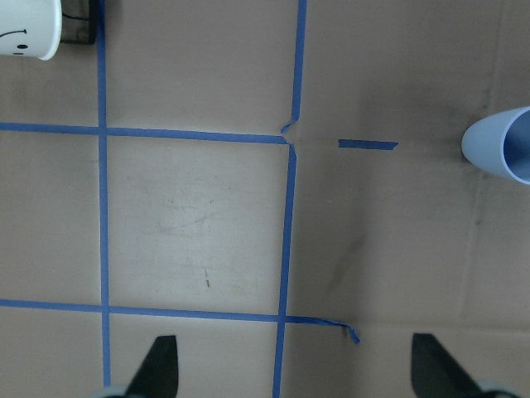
* **the cup at pixel 500,153 offset from the jaw tips along pointing direction:** 23cm
* **end effector lateral offset to the cup at pixel 500,153:** 22cm to the right
